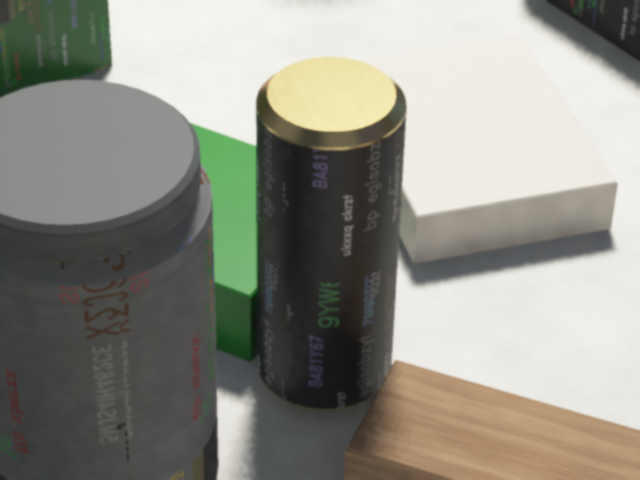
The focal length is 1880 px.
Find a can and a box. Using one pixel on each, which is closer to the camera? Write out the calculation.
Can: at (327, 230), depth: about 66.1 cm
Box: at (491, 153), depth: about 80.8 cm
Comparison: 66.1 < 80.8
Answer: can
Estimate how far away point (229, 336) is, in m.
0.740
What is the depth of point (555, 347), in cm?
75.4
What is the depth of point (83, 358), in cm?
59.7
